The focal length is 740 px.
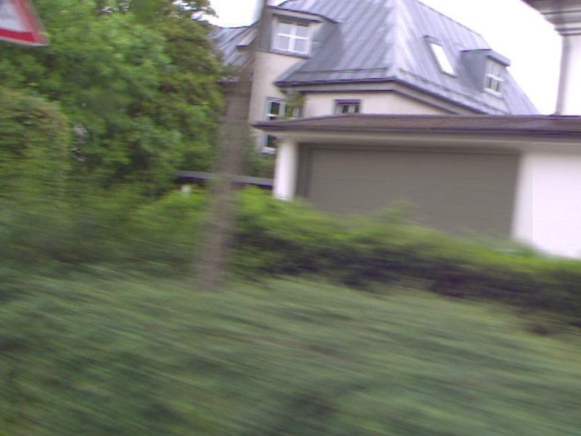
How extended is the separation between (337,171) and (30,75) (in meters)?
7.41

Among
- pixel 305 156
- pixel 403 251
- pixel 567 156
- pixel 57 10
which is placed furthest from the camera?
pixel 57 10

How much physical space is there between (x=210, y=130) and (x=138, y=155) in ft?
10.8

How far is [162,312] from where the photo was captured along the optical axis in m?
4.45

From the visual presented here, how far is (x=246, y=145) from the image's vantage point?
4.83 m

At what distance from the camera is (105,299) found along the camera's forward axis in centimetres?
504

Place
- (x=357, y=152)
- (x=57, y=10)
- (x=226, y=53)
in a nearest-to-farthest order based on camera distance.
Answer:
(x=357, y=152) < (x=57, y=10) < (x=226, y=53)

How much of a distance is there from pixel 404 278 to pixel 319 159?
10.4 m

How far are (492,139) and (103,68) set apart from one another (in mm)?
10476

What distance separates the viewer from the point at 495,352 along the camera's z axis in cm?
327

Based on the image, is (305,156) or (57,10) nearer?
(305,156)

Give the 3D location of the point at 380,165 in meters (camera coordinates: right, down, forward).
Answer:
(1.96, -1.13, 16.12)

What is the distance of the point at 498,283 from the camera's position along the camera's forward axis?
21.3ft

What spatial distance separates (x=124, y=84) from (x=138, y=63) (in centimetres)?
83

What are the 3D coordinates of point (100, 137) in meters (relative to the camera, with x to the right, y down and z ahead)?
(-4.45, -1.86, 19.57)

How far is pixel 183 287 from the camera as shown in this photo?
533 cm

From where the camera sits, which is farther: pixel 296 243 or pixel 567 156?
pixel 567 156

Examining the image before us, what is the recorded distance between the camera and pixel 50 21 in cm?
1940

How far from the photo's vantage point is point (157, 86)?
22.0m

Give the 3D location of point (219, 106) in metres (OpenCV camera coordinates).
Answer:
(-2.02, -3.23, 23.39)

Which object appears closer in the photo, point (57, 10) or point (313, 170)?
point (313, 170)

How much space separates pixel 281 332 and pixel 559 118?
12.0 m

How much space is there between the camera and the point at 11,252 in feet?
18.2
